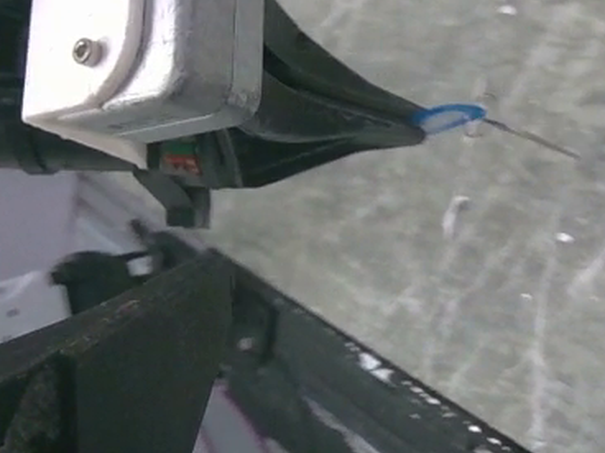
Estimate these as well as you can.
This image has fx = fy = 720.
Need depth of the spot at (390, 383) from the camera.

I'd estimate 0.516 m.

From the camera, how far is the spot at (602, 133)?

About 0.369 m.

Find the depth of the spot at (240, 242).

I'd say 0.657 m.

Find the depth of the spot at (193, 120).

Estimated at 0.160 m.

